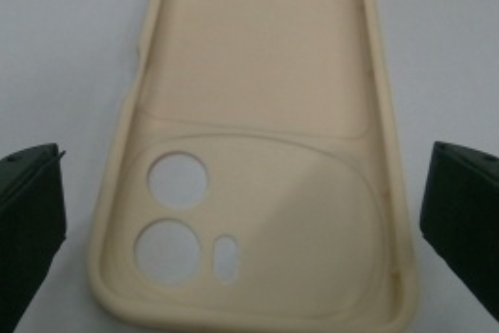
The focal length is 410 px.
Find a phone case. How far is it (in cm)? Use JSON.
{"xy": [260, 100], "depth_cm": 13.4}
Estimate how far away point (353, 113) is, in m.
0.133
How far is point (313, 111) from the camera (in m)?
0.132
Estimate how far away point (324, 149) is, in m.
0.126
